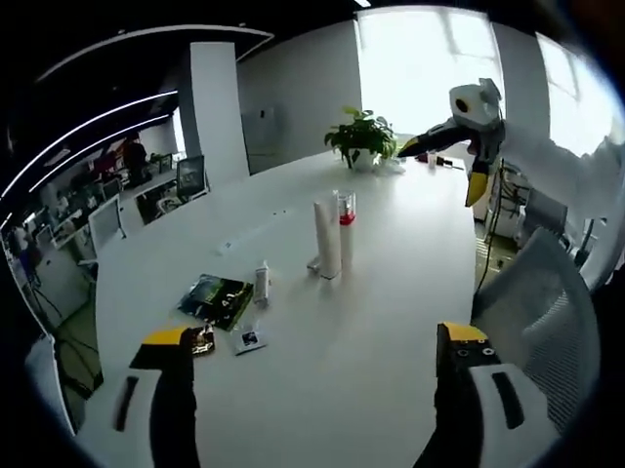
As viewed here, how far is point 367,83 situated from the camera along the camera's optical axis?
2001 mm

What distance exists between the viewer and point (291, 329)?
310 millimetres

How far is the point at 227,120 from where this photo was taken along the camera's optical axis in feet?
7.988

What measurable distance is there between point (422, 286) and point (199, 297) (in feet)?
1.492

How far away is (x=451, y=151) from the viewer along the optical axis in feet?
5.941

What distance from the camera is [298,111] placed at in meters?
2.682

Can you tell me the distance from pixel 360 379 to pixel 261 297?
215 mm

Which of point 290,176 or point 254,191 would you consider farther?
point 290,176

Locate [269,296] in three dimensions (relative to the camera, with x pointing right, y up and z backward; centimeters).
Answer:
(-9.1, -11.9, -37.5)

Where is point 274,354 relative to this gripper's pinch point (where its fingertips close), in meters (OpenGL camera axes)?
(-0.060, -0.132, -0.146)

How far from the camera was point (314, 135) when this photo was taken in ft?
9.022

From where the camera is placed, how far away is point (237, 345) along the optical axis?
11.08 inches

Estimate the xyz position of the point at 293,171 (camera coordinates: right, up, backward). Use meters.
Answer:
(-0.135, 0.372, -1.165)

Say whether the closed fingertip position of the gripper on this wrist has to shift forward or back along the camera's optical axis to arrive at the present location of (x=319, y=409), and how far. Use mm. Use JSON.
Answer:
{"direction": "forward", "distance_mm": 70}

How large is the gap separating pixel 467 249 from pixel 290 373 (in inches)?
19.55

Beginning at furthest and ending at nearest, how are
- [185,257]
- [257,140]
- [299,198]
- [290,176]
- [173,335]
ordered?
[257,140] → [290,176] → [299,198] → [185,257] → [173,335]

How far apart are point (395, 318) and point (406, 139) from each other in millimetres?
2385

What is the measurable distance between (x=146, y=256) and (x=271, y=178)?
75.1cm

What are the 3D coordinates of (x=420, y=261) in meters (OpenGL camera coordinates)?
(0.233, -0.061, -0.419)

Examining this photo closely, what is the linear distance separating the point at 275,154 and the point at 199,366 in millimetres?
3456

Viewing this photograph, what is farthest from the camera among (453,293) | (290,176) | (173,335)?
(290,176)

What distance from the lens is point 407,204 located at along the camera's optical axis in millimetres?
677

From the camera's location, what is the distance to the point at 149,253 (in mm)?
530

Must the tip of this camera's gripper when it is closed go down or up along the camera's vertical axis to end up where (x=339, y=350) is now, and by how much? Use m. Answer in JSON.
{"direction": "down", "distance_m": 0.123}

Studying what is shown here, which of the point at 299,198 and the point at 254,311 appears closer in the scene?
the point at 254,311

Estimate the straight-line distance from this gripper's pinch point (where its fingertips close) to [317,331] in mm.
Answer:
208

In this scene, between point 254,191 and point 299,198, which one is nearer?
point 299,198
